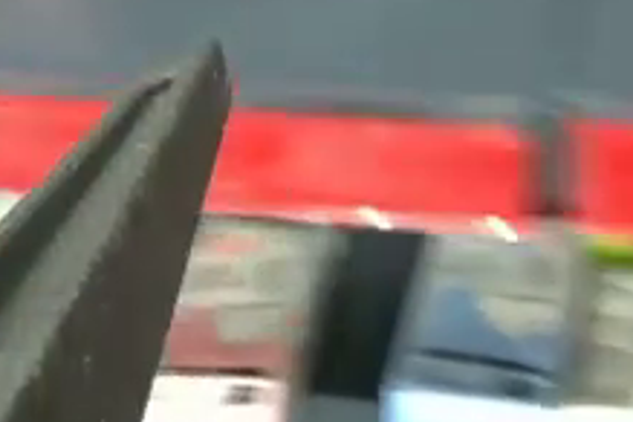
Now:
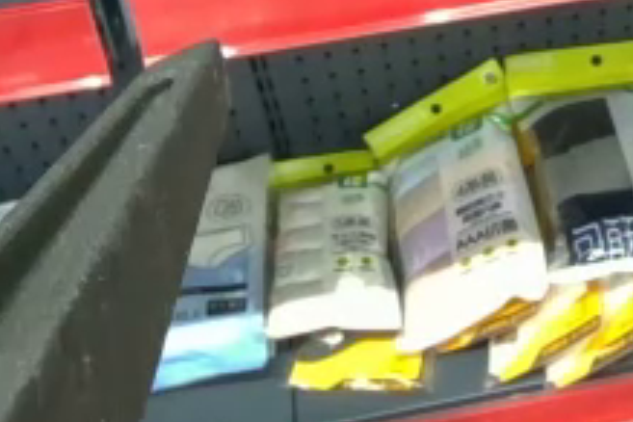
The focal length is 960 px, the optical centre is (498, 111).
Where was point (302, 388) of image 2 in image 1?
out of view
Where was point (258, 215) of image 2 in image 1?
[569, 292]
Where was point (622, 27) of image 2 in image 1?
out of view
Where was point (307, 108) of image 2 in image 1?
out of view
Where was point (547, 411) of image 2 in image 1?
out of view
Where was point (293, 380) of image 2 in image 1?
out of view
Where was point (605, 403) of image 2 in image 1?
out of view
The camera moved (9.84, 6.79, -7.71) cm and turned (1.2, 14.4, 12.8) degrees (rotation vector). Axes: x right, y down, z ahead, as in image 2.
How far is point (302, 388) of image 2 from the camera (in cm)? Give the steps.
Same point in image 1: out of view, so can't triangulate
Depth by eye: about 70.9 cm
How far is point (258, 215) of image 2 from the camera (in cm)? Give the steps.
Same point in image 1: (569, 292)
Lens distortion: small
Without the rotation = (569, 292) rotated by (-1.2, -14.4, -12.8) degrees = (369, 321)
Disparity in x = 369 - 258 = 111 px
Pixels from centre = 369 - 498 = -129 px
Depth = (focal length * move right - pixels from centre * move ahead) / disparity = (960 * 9.84 - (-129) * (-7.71)) / 111 = (9446.4 - 994.59) / 111 = 8451.81 / 111 = 76.1 cm
